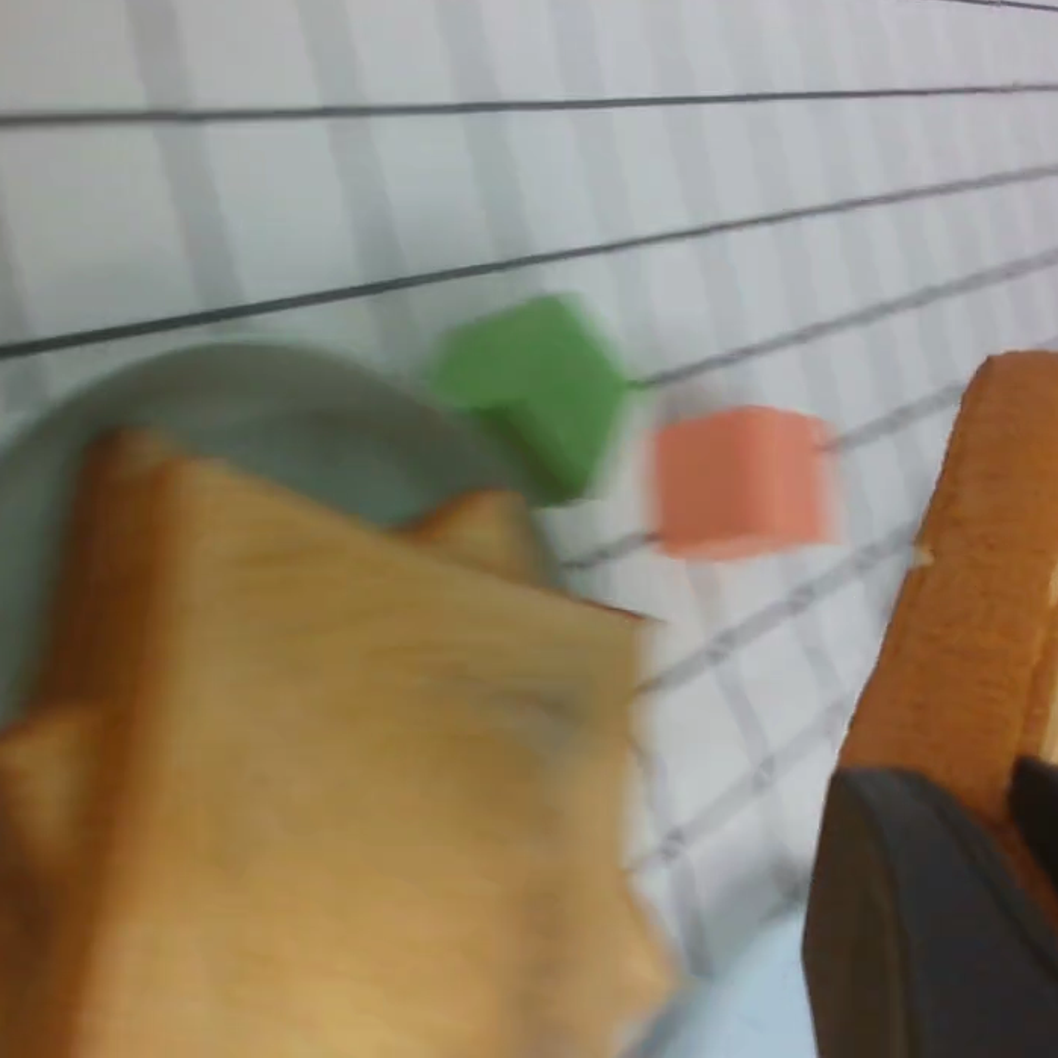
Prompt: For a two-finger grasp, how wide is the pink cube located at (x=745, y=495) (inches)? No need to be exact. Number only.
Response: 2

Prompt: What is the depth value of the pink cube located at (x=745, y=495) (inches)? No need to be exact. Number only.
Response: 15

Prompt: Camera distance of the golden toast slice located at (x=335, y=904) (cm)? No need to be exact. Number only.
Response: 23

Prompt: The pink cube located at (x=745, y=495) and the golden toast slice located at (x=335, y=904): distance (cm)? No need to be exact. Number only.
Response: 20

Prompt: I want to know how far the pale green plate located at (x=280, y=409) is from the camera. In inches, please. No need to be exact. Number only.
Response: 12

